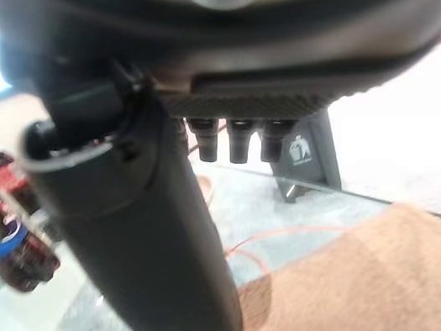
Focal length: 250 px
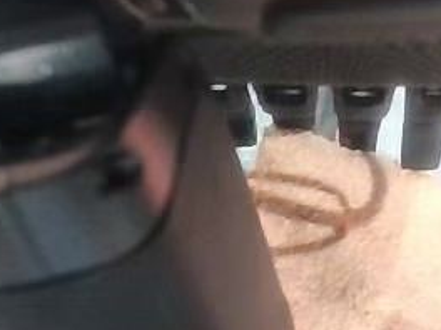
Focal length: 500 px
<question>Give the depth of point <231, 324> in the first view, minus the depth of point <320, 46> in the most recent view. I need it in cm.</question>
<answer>4.2cm.</answer>
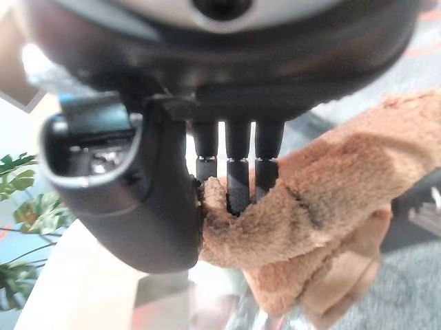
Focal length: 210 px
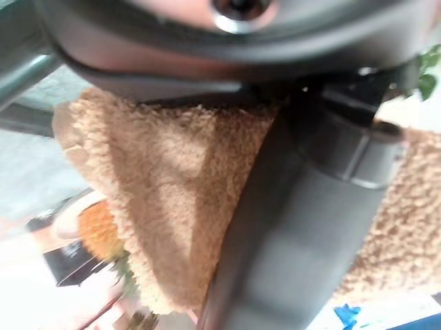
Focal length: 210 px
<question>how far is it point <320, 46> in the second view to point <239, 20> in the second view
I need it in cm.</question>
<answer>1.2cm.</answer>
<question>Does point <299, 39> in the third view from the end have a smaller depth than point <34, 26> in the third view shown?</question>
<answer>No.</answer>
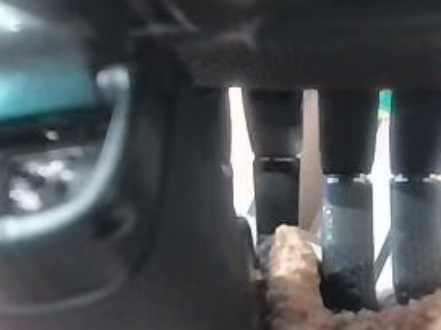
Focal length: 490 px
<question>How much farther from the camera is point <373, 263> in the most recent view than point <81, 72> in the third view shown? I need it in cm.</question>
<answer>7.9cm.</answer>
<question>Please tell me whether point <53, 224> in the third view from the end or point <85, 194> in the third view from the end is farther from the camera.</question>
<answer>Point <53, 224> in the third view from the end.</answer>
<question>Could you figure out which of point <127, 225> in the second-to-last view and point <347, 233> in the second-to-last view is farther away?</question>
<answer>Point <127, 225> in the second-to-last view.</answer>
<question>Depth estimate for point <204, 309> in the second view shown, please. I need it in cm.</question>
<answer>7.1cm.</answer>
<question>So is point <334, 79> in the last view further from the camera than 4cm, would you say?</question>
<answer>Yes.</answer>
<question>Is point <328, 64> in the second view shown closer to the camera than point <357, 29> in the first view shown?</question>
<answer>No.</answer>
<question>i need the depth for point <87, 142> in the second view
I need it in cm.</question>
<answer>6.0cm.</answer>
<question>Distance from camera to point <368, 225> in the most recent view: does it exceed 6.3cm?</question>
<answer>Yes.</answer>
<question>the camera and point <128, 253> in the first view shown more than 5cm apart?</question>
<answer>Yes.</answer>
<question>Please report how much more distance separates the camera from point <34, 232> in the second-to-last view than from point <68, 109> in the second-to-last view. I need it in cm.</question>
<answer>32.3cm.</answer>
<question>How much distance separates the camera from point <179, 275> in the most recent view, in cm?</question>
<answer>7.5cm.</answer>
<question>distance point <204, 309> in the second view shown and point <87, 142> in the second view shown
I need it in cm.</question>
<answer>2.7cm.</answer>
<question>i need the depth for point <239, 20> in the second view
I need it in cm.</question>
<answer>6.4cm.</answer>
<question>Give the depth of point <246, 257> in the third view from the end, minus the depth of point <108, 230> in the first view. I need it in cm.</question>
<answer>2.3cm.</answer>
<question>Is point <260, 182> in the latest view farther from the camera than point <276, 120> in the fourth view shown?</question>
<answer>Yes.</answer>
